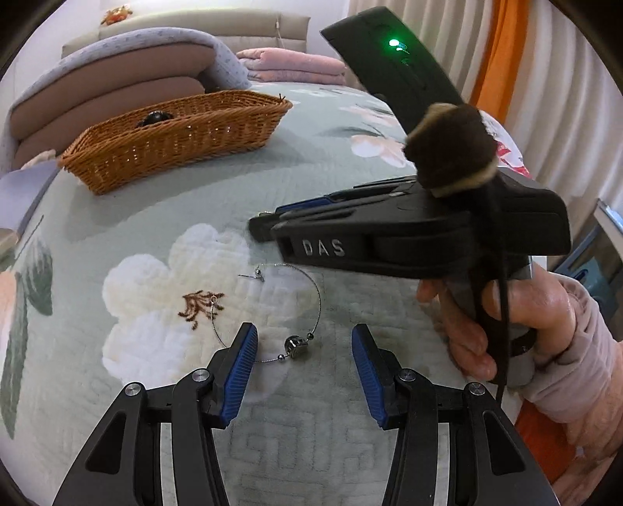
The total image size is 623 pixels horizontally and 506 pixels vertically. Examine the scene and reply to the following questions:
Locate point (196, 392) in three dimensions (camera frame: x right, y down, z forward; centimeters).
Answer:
(-3.7, 4.2, 6.6)

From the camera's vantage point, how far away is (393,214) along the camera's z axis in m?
0.072

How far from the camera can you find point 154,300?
0.408 feet

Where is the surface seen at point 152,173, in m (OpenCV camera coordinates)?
(-0.175, -0.105, 0.216)

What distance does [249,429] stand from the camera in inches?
3.55

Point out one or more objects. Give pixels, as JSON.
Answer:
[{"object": "beaded wire bangle", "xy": [296, 345]}]

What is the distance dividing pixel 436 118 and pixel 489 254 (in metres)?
0.048

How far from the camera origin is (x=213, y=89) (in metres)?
0.624

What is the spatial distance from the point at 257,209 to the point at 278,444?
0.554ft

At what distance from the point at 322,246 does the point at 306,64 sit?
1478mm

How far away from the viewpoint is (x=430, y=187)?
0.220ft

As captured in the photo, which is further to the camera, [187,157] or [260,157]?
[260,157]

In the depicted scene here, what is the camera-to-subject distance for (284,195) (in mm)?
212

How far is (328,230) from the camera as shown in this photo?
0.271 ft

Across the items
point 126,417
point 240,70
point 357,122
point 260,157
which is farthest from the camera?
point 240,70

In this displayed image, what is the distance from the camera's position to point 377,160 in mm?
308

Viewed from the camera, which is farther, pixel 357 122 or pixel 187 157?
pixel 357 122

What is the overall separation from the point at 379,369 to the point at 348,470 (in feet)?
0.189
